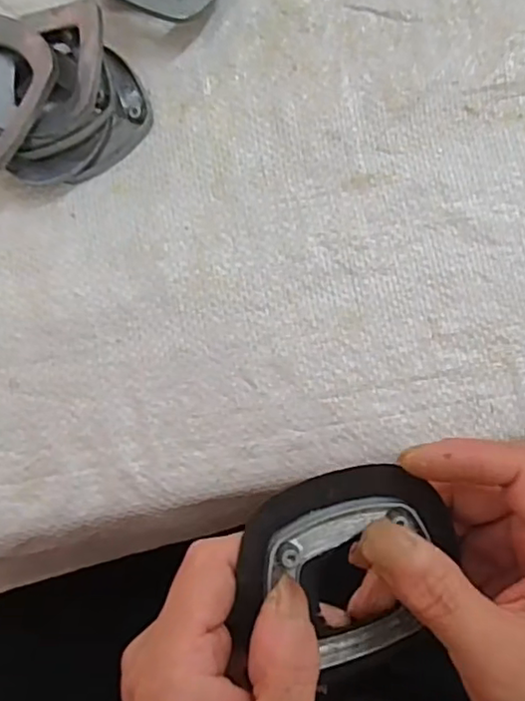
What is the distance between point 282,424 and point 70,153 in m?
0.158

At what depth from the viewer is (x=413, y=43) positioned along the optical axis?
0.983ft

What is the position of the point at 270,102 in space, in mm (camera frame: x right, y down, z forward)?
(4, -119, 298)

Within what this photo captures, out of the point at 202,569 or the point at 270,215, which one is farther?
the point at 270,215

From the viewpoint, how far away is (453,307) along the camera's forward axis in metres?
0.277

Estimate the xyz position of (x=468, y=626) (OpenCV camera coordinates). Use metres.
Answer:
(0.063, 0.085, 0.178)

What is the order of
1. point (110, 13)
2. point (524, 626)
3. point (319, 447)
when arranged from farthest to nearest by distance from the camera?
point (110, 13), point (319, 447), point (524, 626)

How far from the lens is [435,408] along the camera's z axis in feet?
0.887

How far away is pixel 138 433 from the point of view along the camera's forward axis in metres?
0.274

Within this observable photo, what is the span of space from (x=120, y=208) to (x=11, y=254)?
0.178 ft

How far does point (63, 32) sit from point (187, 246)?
0.111m

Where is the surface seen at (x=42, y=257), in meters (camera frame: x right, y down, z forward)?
(-0.102, -0.042, 0.289)

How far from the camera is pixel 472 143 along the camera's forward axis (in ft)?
0.950

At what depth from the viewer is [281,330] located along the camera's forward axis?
0.918ft

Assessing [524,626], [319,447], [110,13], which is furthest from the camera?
[110,13]

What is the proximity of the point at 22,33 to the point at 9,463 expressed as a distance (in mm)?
189

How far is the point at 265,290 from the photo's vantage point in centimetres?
28.3

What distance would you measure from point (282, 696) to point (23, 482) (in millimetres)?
158

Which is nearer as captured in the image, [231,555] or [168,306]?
[231,555]

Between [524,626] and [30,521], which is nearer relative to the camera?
[524,626]

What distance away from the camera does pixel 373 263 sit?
0.929 feet

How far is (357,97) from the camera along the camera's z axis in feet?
0.971

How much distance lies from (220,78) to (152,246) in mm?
90
